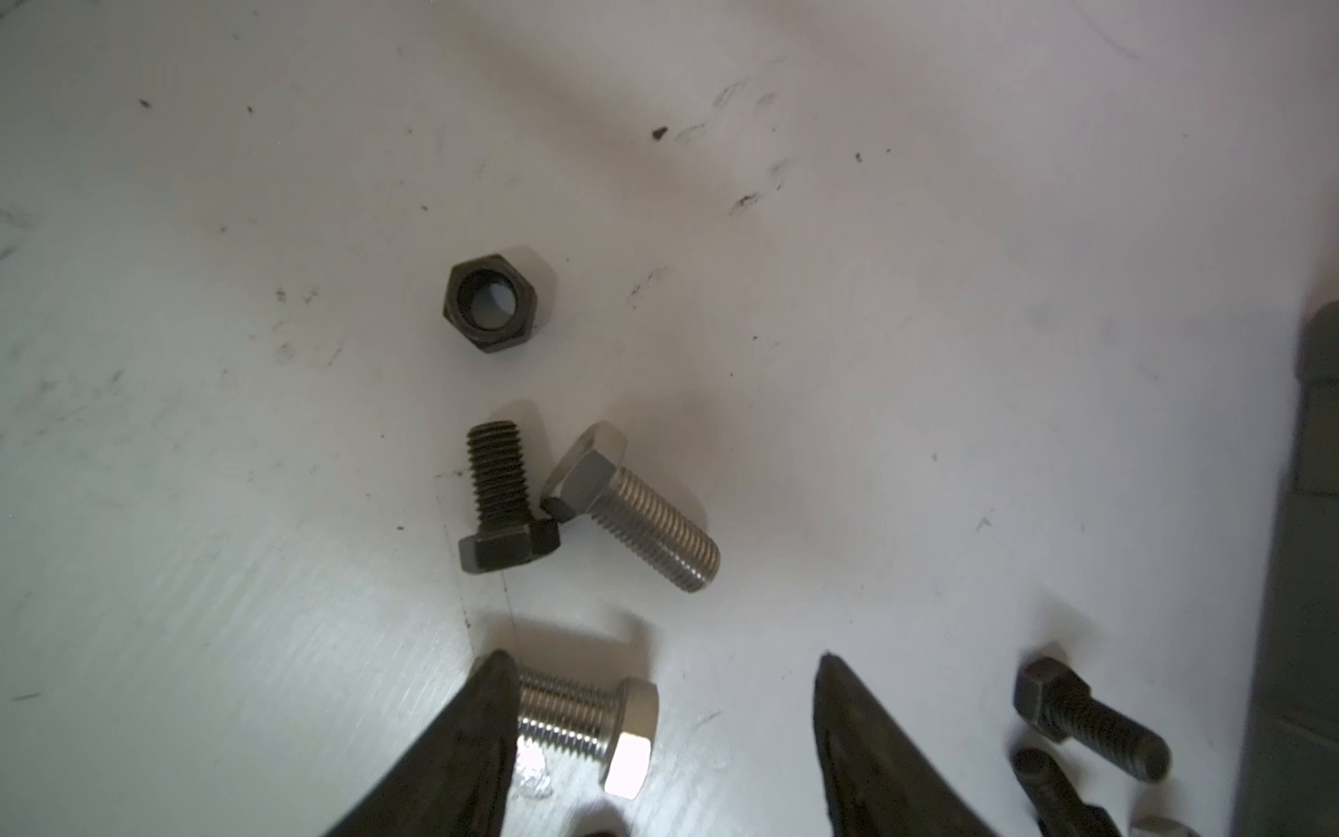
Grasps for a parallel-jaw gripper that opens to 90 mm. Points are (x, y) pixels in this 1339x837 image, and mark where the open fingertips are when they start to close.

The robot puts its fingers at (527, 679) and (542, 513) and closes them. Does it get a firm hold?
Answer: No

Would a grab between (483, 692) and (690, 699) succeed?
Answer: Yes

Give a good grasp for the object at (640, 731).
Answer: [[580, 790], [599, 627]]

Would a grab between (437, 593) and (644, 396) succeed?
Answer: Yes

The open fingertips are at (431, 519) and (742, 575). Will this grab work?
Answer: Yes

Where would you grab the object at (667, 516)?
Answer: [[583, 634], [603, 331]]

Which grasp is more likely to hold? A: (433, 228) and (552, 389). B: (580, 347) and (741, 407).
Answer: A

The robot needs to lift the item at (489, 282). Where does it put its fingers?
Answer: [[428, 365], [560, 258]]

